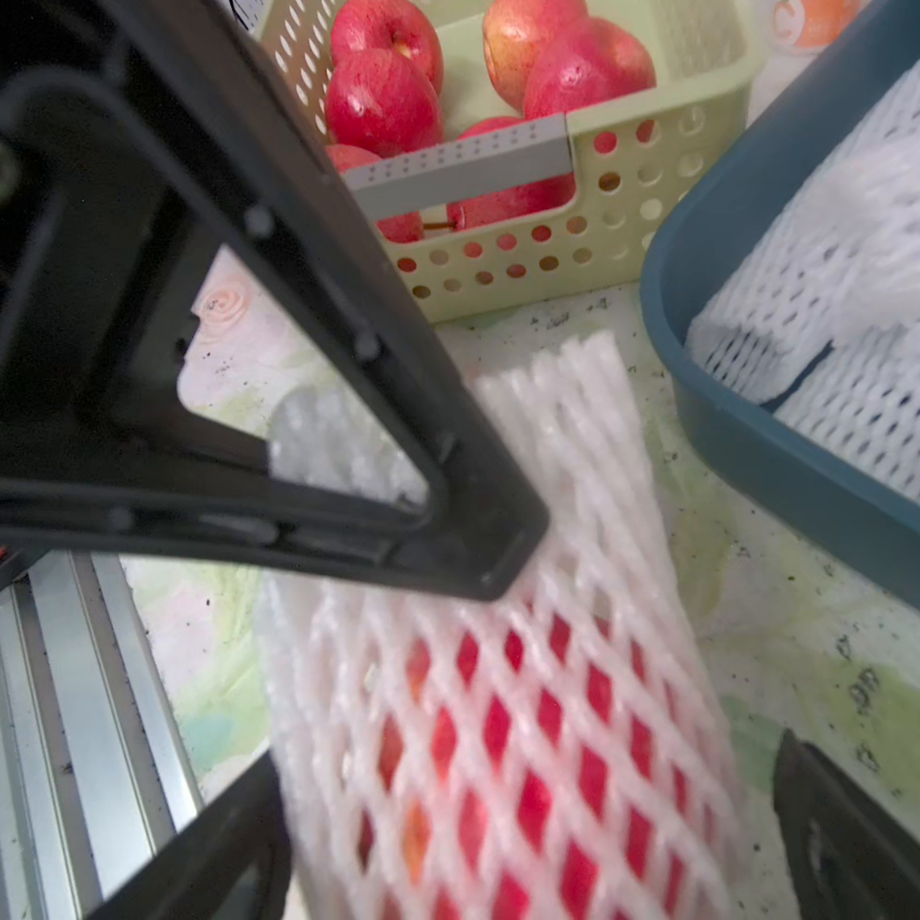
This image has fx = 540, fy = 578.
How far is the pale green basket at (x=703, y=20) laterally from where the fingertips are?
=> right 6.2 centimeters
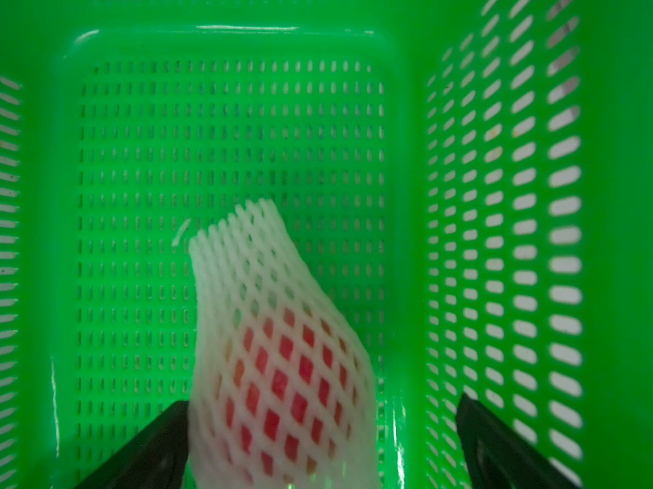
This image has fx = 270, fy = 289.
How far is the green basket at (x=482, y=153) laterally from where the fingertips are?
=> right 5.8 centimeters
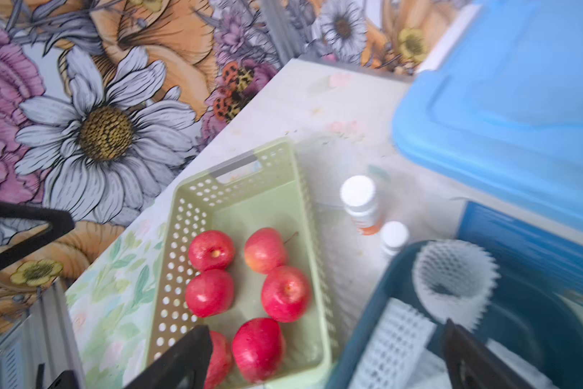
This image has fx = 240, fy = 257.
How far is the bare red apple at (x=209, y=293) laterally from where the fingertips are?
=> left 15.2 centimeters
